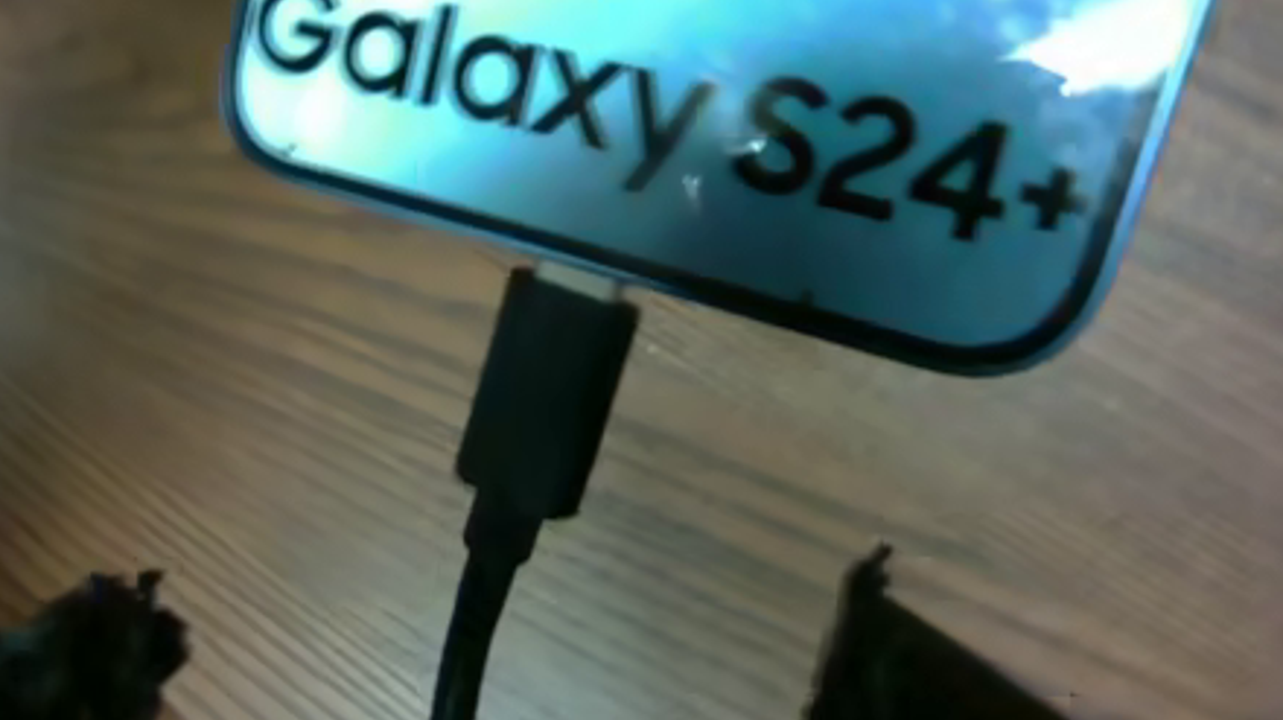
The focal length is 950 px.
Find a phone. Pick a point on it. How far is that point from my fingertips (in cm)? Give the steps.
Where the fingertips would meet: pixel (499, 631), depth: about 9.5 cm
Phone: pixel (727, 27), depth: about 7.8 cm
Ahead = object depth - fingertip depth = 7.8 - 9.5 = -1.7 cm
Right of the fingertips: about 1.9 cm
Down from the fingertips: about -5.6 cm
Total distance = sqrt(ahead^2 + right^2 + down^2) = sqrt((-1.7)^2 + 1.9^2 + (-5.6)^2) = 6.2 cm
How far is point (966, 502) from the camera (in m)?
0.24
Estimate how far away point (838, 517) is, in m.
0.25
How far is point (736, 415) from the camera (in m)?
0.26
